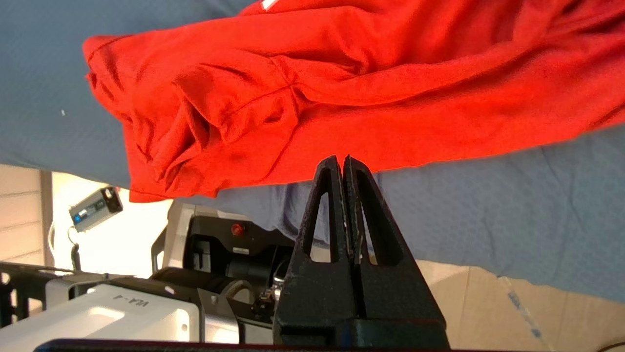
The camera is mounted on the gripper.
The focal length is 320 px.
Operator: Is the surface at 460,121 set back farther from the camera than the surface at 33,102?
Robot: no
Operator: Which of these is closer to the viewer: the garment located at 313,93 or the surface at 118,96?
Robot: the garment located at 313,93
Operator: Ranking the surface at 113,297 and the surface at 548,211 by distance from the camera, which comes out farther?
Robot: the surface at 113,297
